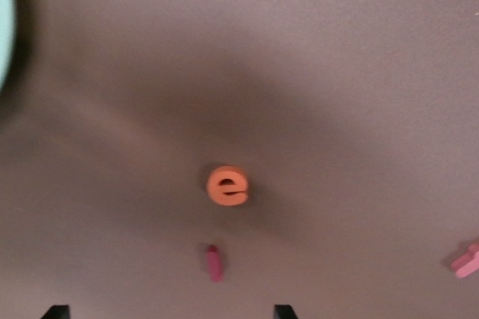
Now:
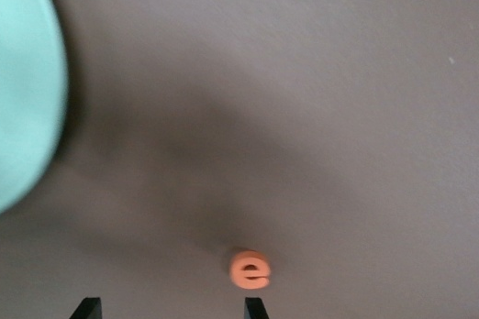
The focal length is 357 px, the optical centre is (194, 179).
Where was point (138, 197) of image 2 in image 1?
[107, 110]
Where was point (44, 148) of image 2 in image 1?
[0, 53]
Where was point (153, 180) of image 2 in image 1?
[120, 90]
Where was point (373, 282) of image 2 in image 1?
[360, 195]
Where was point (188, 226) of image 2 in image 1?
[161, 140]
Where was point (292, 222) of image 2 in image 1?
[268, 130]
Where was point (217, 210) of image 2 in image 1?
[188, 120]
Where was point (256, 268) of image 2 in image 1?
[233, 182]
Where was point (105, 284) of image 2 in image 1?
[86, 206]
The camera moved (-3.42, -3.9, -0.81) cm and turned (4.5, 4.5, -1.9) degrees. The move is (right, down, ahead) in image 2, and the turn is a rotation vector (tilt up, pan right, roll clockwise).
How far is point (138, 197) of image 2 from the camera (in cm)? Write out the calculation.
In image 1: (107, 110)
Lens distortion: small
Corrected for the turn = (107, 110) rotated by (-4.5, -4.5, 1.9) degrees = (80, 134)
Parallax in y = 134 - 197 = -63 px
Pixels from centre = 134 - 179 = -45 px
Depth = (focal length × move down - pixels from centre × move ahead) / parallax = (357 × (-3.9) - (-45) × (-0.81)) / (-63) = (-1392.3 - 36.45) / (-63) = -1428.75 / (-63) = 22.7 cm
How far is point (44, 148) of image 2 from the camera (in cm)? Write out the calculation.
In image 1: (0, 53)
Lens distortion: small
Corrected for the turn = (0, 53) rotated by (-4.5, -4.5, 1.9) degrees = (-28, 72)
Parallax in y = 72 - 148 = -76 px
Pixels from centre = 72 - 179 = -107 px
Depth = (focal length × move down - pixels from centre × move ahead) / parallax = (357 × (-3.9) - (-107) × (-0.81)) / (-76) = (-1392.3 - 86.67) / (-76) = -1478.97 / (-76) = 19.5 cm
